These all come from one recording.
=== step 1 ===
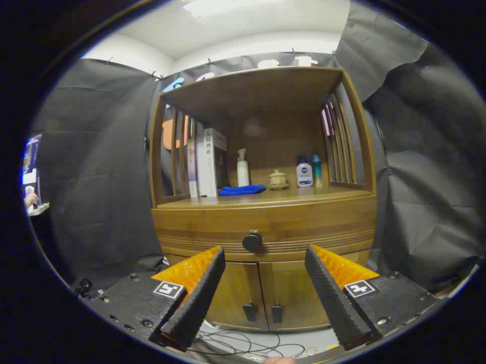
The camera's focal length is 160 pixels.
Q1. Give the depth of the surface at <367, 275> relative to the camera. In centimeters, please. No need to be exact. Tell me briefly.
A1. Roughly 6 cm from the viewpoint.

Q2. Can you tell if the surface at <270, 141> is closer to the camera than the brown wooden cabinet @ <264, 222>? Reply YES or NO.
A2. NO

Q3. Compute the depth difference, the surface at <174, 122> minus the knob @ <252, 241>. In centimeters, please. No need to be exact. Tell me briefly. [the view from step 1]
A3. I'd say 21 cm.

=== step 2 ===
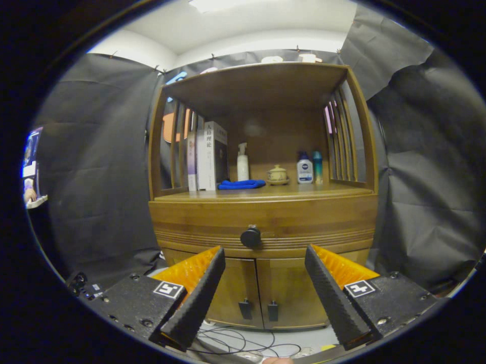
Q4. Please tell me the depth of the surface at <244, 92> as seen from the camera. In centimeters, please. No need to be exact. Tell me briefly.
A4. 47 cm or so.

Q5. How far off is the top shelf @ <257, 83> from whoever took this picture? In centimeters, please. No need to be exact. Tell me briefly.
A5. Looks like 41 cm.

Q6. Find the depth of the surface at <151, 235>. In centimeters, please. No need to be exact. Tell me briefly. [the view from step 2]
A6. About 119 cm from the camera.

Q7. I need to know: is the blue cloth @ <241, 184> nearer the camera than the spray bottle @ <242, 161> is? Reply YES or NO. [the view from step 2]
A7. YES

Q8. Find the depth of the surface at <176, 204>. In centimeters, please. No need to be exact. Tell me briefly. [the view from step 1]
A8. The surface at <176, 204> sits about 40 cm away.

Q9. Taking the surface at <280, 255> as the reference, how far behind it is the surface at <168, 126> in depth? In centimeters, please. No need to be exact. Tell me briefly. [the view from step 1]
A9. Estimated 83 cm.

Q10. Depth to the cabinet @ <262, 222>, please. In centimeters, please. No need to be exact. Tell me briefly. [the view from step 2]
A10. It's roughly 31 cm from the lens.

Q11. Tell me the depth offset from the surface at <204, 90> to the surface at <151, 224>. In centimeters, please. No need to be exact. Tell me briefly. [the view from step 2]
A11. The surface at <151, 224> is farther by 76 cm.

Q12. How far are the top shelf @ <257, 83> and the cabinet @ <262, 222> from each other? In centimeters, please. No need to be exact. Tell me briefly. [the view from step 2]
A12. About 45 cm, straight-line.

